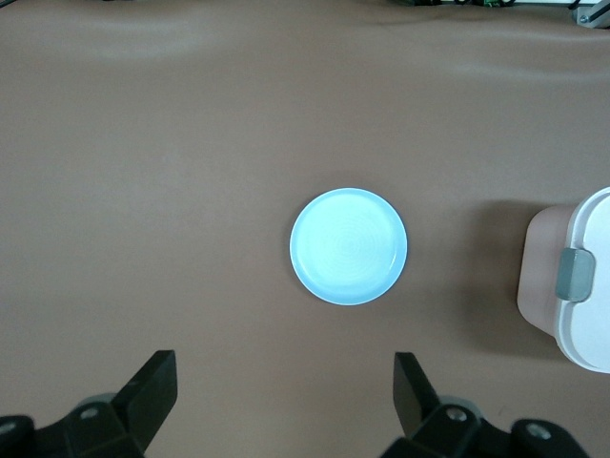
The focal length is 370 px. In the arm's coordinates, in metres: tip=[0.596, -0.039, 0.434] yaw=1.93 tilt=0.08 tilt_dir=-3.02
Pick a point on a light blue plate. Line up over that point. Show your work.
Light blue plate: at (348, 239)
Going straight down, the gripper lands at: (297, 270)
Offset right in the image ≈ 0.083 m
Offset up in the image ≈ 0.049 m
Image right, in the arm's axes = (cos(yaw), sin(yaw)) = (cos(1.93), sin(1.93)) = (-0.352, 0.936)
Image up, in the arm's axes = (-sin(yaw), cos(yaw)) = (-0.936, -0.352)
Move = offset right × image right + offset up × image up = 0.083 × (-0.352, 0.936) + 0.049 × (-0.936, -0.352) = (-0.075, 0.060) m
New position = tip + move = (0.596, -0.039) + (-0.075, 0.060) = (0.521, 0.021) m
Length of the move = √((-0.075)² + 0.060²) = 0.096 m
Lined up before moving (within 0.02 m)? 0.096 ≥ 0.02, so no
